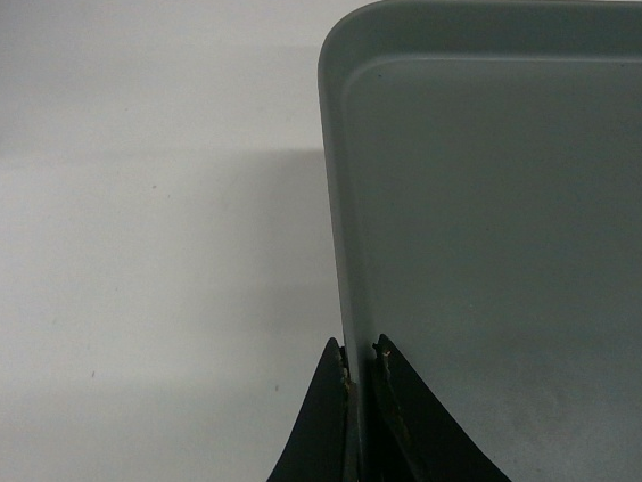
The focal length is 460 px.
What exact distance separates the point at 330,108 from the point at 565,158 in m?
0.072

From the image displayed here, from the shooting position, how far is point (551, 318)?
11.1cm

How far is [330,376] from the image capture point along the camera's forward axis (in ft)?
0.272

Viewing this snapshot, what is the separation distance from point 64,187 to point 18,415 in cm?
10.0

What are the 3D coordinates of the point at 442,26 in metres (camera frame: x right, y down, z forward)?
(0.040, -0.071, 0.154)

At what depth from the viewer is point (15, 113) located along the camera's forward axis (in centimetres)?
22.9

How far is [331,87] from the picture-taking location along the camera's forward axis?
142mm

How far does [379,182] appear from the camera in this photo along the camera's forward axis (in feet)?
0.431

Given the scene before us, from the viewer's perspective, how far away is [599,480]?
98 mm

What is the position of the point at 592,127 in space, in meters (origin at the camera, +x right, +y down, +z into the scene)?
(0.087, -0.037, 0.148)

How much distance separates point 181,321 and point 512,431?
0.123 m

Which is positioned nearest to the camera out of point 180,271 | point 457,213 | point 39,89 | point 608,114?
point 457,213

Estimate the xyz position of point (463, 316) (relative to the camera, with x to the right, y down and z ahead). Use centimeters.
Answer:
(3.4, 1.8, 11.1)

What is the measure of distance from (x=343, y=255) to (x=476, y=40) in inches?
3.89

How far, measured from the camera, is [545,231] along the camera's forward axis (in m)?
0.124

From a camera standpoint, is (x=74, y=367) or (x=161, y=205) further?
(x=161, y=205)

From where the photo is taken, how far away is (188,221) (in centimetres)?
20.1

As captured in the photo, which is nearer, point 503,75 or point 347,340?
point 347,340

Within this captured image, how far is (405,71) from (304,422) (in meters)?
0.126

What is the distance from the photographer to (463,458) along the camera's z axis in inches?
2.61

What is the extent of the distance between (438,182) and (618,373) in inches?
2.53

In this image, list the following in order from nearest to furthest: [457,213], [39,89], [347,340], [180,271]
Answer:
[347,340]
[457,213]
[180,271]
[39,89]
